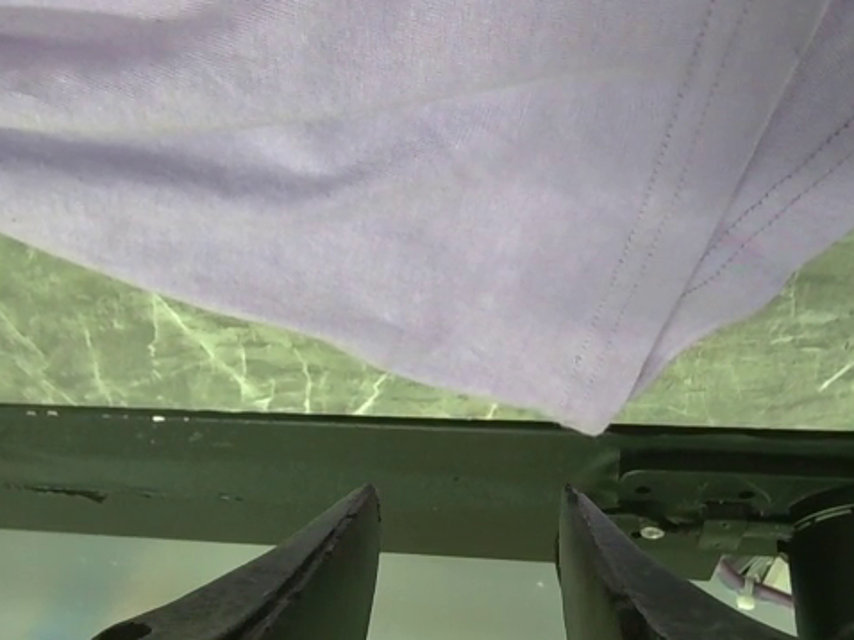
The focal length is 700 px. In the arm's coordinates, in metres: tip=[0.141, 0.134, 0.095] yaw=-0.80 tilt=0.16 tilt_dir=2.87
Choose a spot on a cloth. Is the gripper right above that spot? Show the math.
Cloth: at (510, 197)
Where the gripper would land: (512, 253)
Gap right in the image: about -0.001 m
Gap up in the image: about 0.016 m
Image right, in the arm's axes = (cos(yaw), sin(yaw)) = (cos(-0.80), sin(-0.80)) = (0.697, -0.717)
Image up, in the arm's axes = (-sin(yaw), cos(yaw)) = (0.717, 0.697)
Move = gap right * image right + gap up * image up = -0.001 * (0.697, -0.717) + 0.016 * (0.717, 0.697) = (0.011, 0.012) m
Goal = tip + move = (0.141, 0.134) + (0.011, 0.012) = (0.152, 0.146) m
Length of the move = sqrt(0.011^2 + 0.012^2) = 0.016 m
Lined up (within 0.02 m)? 0.016 < 0.02, so yes
